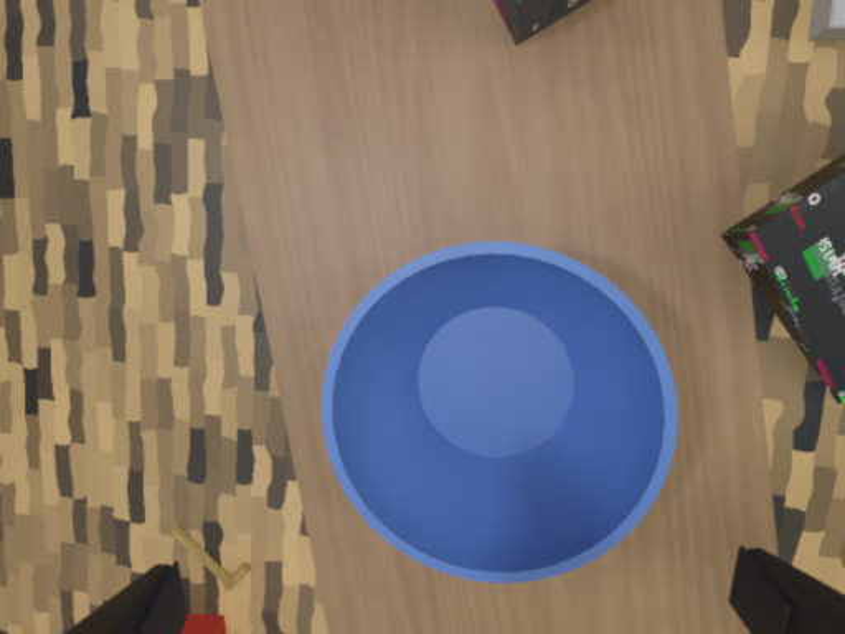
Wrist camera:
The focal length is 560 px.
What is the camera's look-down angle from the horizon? 78 degrees
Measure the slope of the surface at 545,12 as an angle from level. 90 degrees
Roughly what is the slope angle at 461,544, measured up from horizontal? 73 degrees
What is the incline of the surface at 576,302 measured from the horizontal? 62 degrees
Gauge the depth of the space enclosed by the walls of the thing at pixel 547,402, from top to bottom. 0.055 meters
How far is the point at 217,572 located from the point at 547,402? 0.205 meters
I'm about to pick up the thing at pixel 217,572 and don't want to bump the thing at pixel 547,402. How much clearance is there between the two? 0.113 meters
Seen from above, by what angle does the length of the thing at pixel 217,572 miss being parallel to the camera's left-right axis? 43 degrees
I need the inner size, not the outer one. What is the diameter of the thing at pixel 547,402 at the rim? 0.129 meters
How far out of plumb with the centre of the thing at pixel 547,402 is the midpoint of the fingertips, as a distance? 0.005 meters
